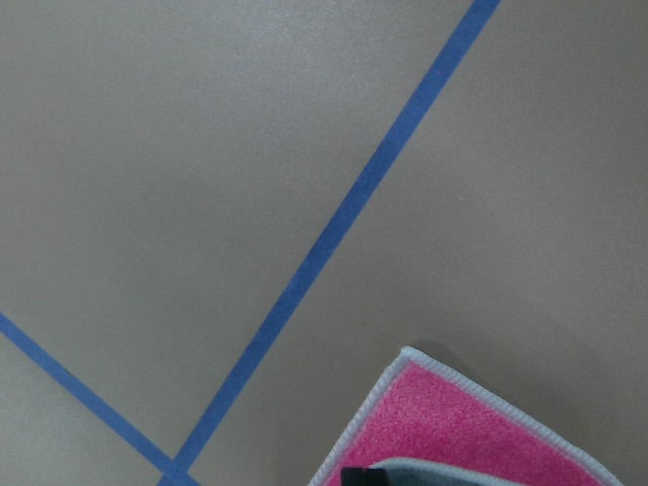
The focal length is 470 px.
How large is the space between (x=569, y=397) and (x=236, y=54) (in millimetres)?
225

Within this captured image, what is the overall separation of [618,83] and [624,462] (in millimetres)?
161

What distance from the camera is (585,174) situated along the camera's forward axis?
0.651ft

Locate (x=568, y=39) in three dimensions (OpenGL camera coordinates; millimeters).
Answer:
(104, 86, -198)

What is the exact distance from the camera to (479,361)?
0.21 m

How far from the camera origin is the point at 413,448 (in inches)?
8.66

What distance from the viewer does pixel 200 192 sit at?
0.800 feet

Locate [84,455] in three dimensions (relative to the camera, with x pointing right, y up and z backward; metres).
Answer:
(-0.139, -0.124, -0.270)

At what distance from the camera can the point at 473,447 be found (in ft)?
0.70

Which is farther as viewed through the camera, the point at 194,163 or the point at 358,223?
the point at 194,163

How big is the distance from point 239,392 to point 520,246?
0.16m

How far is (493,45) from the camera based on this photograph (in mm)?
205

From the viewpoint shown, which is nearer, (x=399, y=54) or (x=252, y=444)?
(x=399, y=54)

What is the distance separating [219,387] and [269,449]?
41mm

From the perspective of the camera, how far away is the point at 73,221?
26.5cm

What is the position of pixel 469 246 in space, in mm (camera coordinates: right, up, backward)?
(66, -2, -211)

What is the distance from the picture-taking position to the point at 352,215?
0.22 metres

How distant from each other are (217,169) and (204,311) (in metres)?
0.07

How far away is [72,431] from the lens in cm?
27.1

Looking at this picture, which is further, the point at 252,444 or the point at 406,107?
the point at 252,444

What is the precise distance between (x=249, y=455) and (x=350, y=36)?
8.48 inches
